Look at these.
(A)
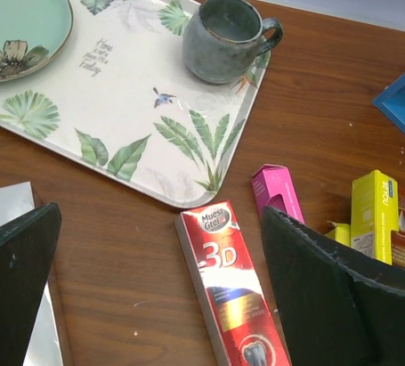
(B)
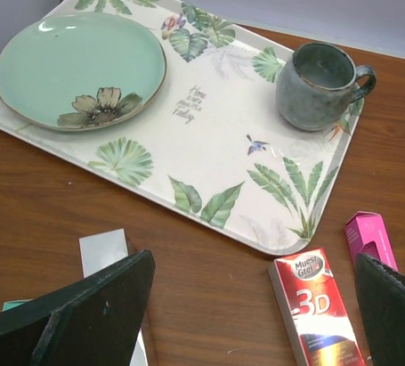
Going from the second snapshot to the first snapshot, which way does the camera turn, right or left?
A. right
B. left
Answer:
A
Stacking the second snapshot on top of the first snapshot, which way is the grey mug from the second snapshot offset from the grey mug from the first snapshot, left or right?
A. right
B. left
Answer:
A
